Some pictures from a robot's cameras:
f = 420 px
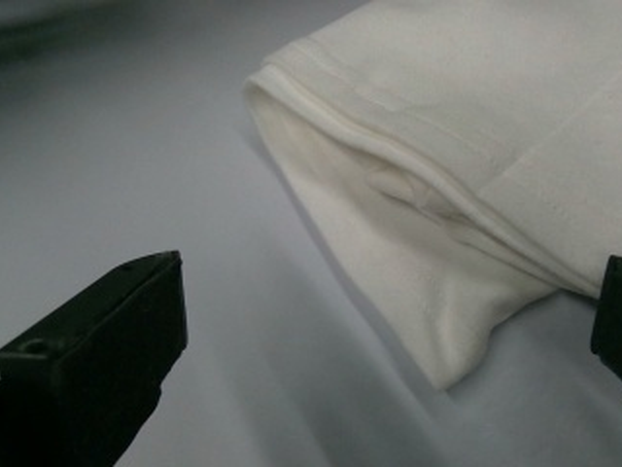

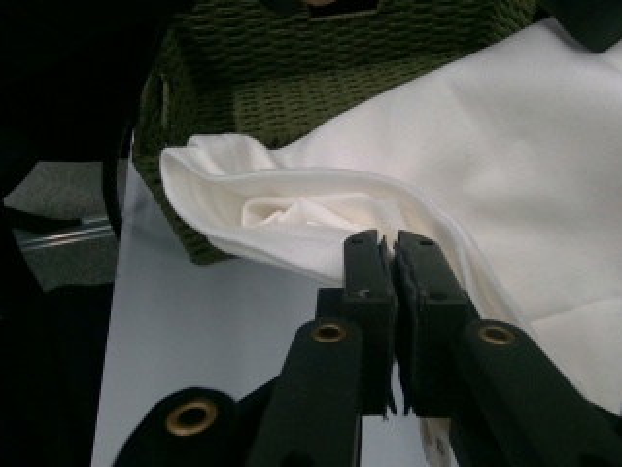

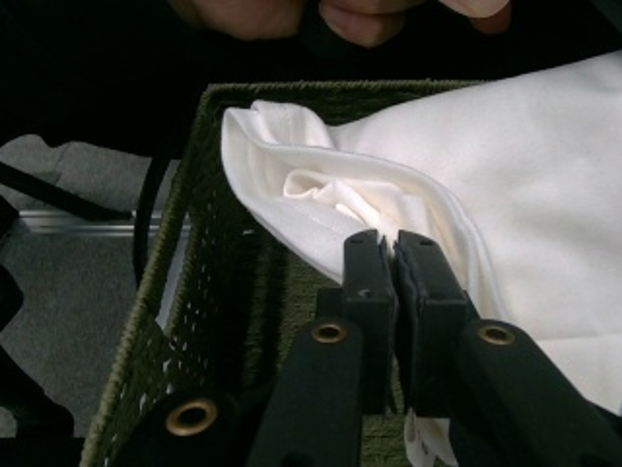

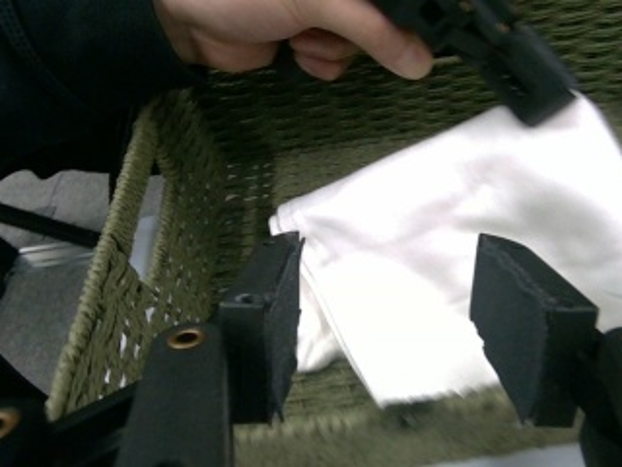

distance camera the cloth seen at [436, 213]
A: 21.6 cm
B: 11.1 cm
A: 21.6 cm
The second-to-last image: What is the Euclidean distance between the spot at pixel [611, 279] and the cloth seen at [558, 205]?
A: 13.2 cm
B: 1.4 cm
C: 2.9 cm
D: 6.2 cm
C: 2.9 cm
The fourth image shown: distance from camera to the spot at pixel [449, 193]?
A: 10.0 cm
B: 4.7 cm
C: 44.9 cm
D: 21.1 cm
D: 21.1 cm
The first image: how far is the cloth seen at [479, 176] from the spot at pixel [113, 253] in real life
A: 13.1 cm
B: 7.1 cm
A: 13.1 cm
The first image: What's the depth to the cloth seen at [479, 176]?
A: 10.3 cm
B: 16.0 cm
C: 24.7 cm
A: 10.3 cm
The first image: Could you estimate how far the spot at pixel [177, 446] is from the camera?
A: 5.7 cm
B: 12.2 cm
B: 12.2 cm
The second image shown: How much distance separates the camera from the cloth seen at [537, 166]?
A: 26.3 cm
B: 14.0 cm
B: 14.0 cm
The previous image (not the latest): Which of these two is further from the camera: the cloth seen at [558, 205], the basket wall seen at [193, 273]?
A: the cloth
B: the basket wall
B: the basket wall
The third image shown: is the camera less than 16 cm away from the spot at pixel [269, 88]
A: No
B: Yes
A: No
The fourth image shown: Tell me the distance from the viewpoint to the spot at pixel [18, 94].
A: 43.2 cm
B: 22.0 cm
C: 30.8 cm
B: 22.0 cm
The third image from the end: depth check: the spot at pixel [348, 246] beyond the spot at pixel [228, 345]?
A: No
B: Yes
A: No
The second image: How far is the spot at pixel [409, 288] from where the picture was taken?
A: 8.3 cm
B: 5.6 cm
A: 8.3 cm
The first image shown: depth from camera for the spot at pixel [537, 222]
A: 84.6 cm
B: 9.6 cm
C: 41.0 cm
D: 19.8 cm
B: 9.6 cm
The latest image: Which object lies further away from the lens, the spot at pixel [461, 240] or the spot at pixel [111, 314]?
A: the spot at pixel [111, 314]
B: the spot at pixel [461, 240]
B: the spot at pixel [461, 240]
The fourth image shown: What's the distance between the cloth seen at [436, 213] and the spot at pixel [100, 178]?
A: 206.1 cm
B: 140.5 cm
B: 140.5 cm
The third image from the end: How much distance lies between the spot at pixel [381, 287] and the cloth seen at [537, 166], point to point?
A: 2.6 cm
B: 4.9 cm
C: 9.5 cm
C: 9.5 cm
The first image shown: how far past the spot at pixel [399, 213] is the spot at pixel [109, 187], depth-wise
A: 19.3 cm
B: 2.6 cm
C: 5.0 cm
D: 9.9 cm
C: 5.0 cm
